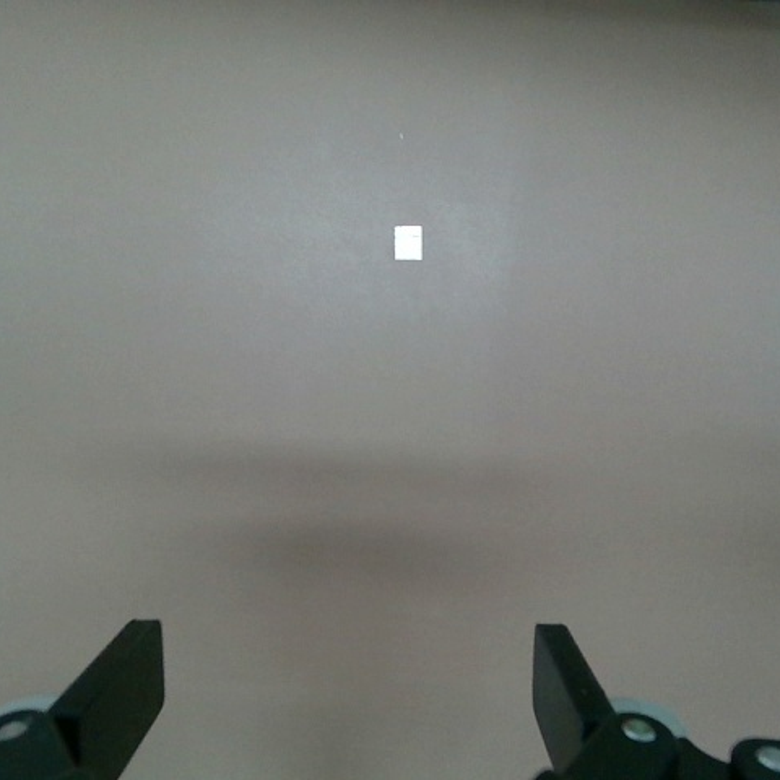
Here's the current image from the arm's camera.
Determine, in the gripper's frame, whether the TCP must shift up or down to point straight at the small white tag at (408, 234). up
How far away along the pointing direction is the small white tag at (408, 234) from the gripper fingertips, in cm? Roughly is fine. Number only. 42
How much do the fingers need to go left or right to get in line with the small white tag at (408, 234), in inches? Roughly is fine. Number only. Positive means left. -1
